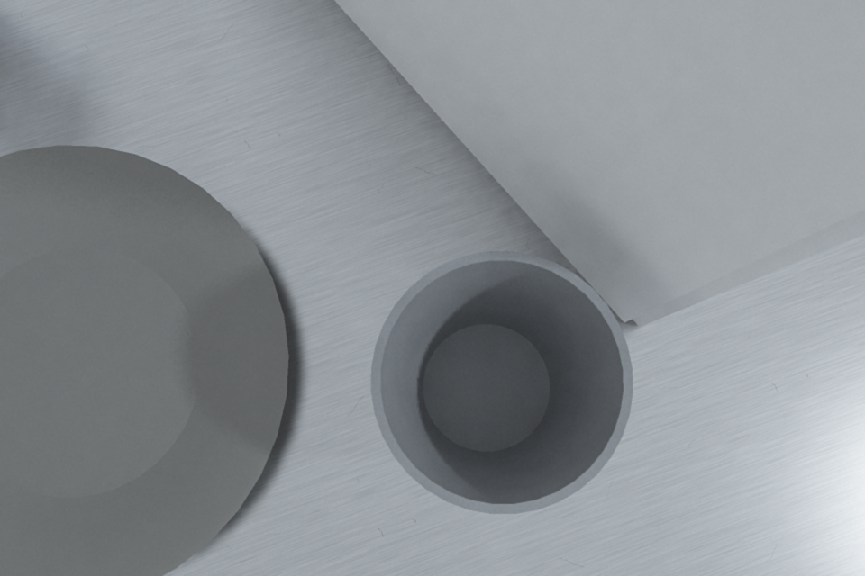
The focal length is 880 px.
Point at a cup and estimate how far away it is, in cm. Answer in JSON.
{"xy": [502, 382], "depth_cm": 35.2}
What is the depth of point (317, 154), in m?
0.370
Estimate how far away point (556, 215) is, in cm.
33.0
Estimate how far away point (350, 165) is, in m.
0.369
